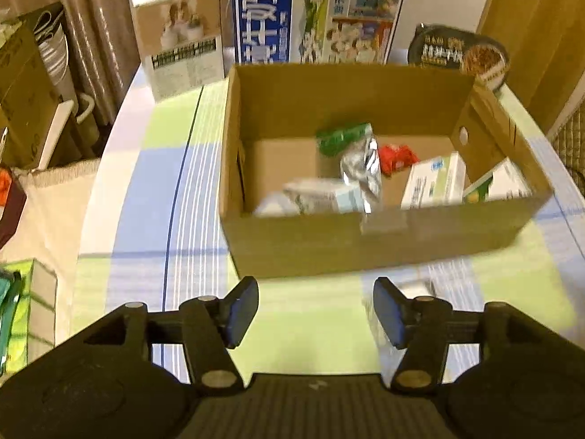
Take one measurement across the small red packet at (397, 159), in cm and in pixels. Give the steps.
Actual size ≈ 3.7 cm
Edges: (390, 144), (402, 169)
Size in pixels = sqrt((402 - 390)^2 + (169 - 144)^2) = 28 px
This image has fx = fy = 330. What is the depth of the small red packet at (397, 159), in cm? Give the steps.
Distance from the camera = focal length * actual size / size in pixels = 330 * 3.7 / 28 = 43.6 cm
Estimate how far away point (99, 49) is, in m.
1.01
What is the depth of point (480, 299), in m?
0.35
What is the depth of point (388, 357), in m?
0.31
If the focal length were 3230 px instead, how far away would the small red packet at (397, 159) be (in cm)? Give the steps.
Distance from the camera = focal length * actual size / size in pixels = 3230 * 3.7 / 28 = 426.8 cm
